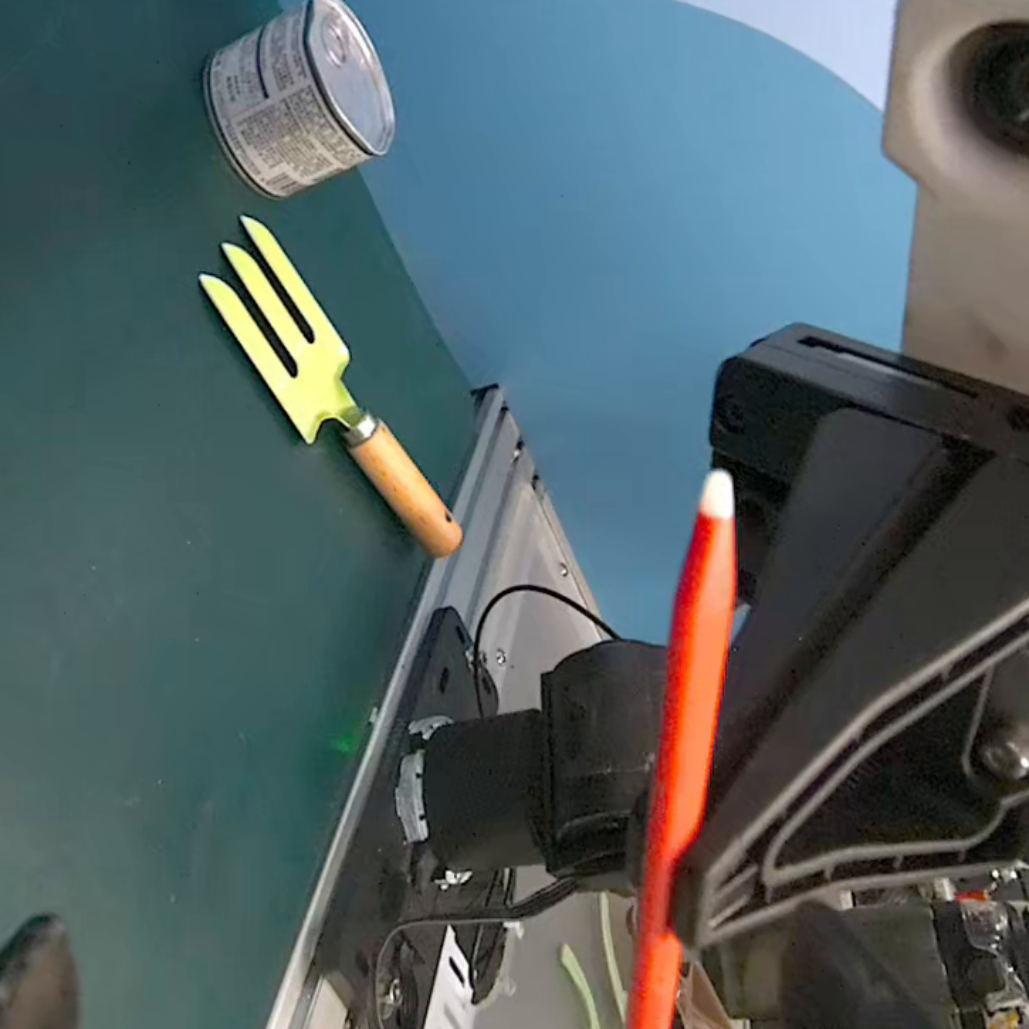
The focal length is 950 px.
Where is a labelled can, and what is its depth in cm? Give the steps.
Pixel: (294, 81)
Edges: (217, 135), (378, 60)
Size in pixels = √((378 - 217)² + (135 - 60)²) = 178 px
Physical size ≈ 8.5 cm
Distance = focal length × physical size / size in pixels = 950 × 8.5 / 178 = 45.4 cm
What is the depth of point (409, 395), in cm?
54.8
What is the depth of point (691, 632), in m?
0.109
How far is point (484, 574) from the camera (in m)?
0.566
